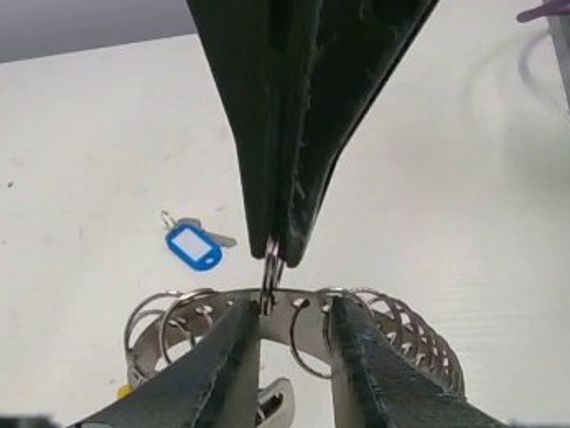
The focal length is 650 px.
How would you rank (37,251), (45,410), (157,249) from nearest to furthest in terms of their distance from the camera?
(45,410), (157,249), (37,251)

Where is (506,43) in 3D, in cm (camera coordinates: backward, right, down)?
(-52.4, 18.0, -13.8)

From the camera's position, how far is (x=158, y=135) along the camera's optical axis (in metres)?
0.545

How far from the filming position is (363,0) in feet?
0.319

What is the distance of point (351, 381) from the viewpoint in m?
0.097

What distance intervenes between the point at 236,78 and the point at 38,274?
377 millimetres

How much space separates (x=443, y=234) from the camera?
15.33 inches

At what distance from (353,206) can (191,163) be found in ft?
0.473

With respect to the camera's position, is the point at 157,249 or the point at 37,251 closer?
the point at 157,249

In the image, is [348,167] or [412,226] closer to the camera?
[412,226]

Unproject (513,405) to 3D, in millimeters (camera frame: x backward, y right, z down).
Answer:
(-300, 108, 91)

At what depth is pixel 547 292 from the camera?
342 millimetres

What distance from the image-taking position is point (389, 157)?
454 millimetres

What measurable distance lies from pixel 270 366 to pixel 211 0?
0.271 metres

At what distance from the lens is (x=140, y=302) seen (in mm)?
408

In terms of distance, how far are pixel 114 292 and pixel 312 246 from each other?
132mm

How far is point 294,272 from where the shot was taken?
396 millimetres

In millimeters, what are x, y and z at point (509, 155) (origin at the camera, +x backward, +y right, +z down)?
(-427, 150, -39)

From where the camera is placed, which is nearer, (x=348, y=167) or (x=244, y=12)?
(x=244, y=12)

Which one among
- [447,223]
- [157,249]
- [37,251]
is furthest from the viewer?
[37,251]

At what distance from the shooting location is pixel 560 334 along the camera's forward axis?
32.1cm

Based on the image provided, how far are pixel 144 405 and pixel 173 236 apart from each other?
36.3 cm

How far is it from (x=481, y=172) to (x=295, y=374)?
185 millimetres
